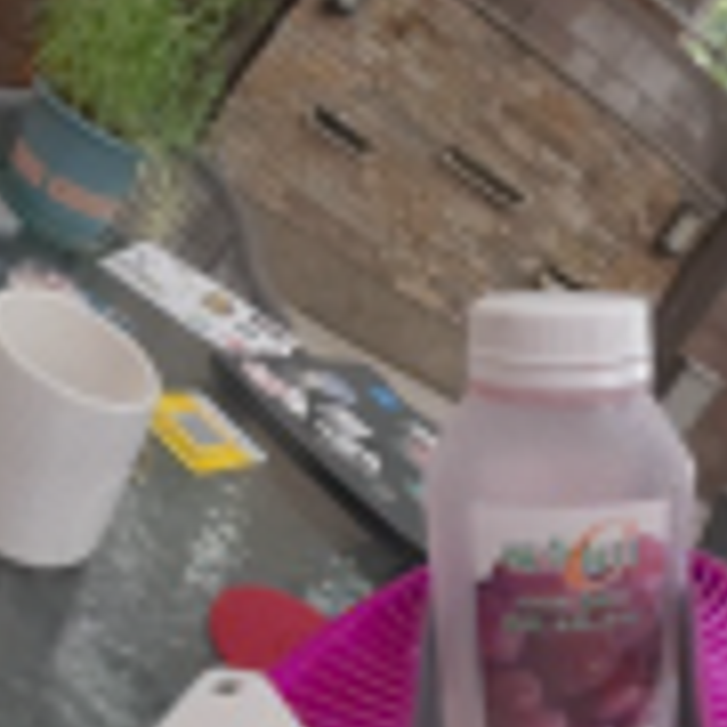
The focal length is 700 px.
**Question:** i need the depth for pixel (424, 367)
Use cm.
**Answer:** As far as I can tell, pixel (424, 367) is 372.5 centimetres from the camera.

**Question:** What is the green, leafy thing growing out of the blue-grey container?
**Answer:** A potted plant

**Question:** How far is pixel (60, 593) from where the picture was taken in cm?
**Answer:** The camera's distance to pixel (60, 593) comes out to 28.1 centimetres.

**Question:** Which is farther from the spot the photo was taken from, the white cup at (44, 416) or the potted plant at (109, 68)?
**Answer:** Measured from the camera, the farther of the white cup at (44, 416) and the potted plant at (109, 68) is the potted plant.

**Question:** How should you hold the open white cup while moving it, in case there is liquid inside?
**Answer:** Keep it upright

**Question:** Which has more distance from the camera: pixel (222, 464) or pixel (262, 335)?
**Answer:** Between pixel (262, 335) and pixel (222, 464), the one lying at greater depth is pixel (262, 335).

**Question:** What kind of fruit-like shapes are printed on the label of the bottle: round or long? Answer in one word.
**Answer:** Round

